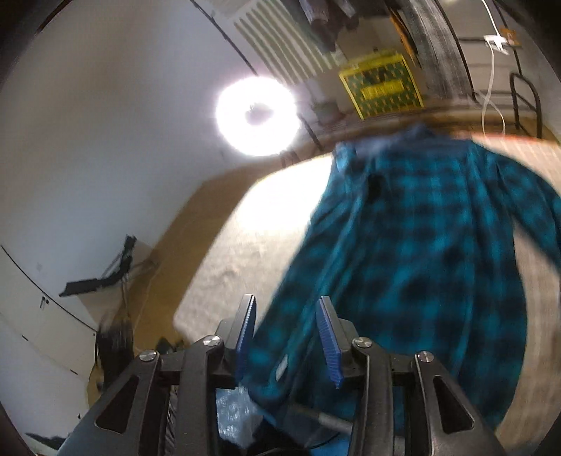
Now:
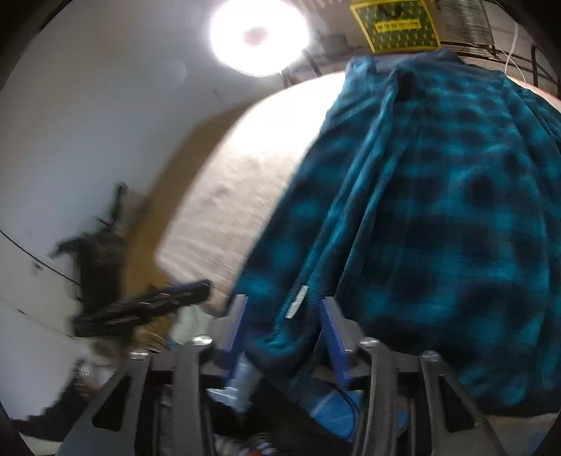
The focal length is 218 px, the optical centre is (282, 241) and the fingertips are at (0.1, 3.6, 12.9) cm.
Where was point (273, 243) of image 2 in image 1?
[269, 328]
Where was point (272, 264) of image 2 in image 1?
[267, 343]
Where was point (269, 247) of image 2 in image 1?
[265, 330]
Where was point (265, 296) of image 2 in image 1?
[262, 365]
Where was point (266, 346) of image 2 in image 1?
[263, 389]
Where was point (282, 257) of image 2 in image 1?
[274, 338]
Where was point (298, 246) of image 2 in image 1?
[285, 331]
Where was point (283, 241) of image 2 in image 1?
[275, 327]
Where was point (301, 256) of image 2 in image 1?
[286, 338]
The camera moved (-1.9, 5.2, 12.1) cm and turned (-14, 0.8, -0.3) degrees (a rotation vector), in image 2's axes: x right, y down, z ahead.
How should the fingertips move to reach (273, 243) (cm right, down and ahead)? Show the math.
In image 1: (269, 328)
Lens distortion: too large to triangulate
Estimated depth ≈ 21.4 cm
Right of the camera = (x - centre x) * depth / focal length = (273 - 282) * 21.4 / 218 = -0.9 cm
Down from the camera = (y - centre y) * depth / focal length = (243 - 241) * 21.4 / 218 = 0.2 cm
From the fingertips = (right, down, depth) - fingertips = (-0.9, 0.2, 21.4) - (0.1, 3.6, 12.9) = (-1.0, -3.4, 8.5) cm
Between the fingers? no
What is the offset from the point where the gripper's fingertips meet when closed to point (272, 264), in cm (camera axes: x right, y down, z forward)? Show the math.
In image 1: (267, 343)
Lens distortion: too large to triangulate
Estimated depth ≈ 20.6 cm
Right of the camera = (x - centre x) * depth / focal length = (272 - 282) * 20.6 / 218 = -0.9 cm
Down from the camera = (y - centre y) * depth / focal length = (264 - 241) * 20.6 / 218 = 2.2 cm
From the fingertips = (right, down, depth) - fingertips = (-0.9, 2.2, 20.6) - (0.1, 3.6, 12.9) = (-1.0, -1.4, 7.7) cm
Between the fingers? no
